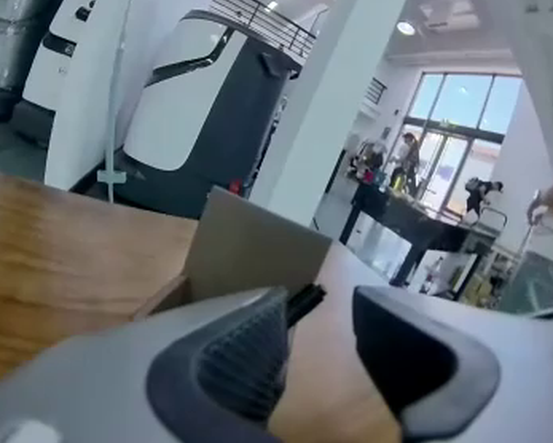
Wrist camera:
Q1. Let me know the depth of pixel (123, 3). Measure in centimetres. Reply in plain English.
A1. Along the camera's viewing axis, pixel (123, 3) is 58.9 centimetres out.

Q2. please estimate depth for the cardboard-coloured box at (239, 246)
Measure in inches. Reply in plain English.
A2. The cardboard-coloured box at (239, 246) appears at a camera distance of 6.3 inches.

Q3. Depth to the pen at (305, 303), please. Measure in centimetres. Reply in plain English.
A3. Measured from the camera, the pen at (305, 303) is 14.2 centimetres away.

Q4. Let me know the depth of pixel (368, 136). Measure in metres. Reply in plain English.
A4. From the viewpoint of this photo, pixel (368, 136) is 6.263 metres away.

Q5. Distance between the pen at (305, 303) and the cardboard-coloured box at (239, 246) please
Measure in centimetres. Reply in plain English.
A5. The 3D distance between the pen at (305, 303) and the cardboard-coloured box at (239, 246) comes to 5.5 centimetres.

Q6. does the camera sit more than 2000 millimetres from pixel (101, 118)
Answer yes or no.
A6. no

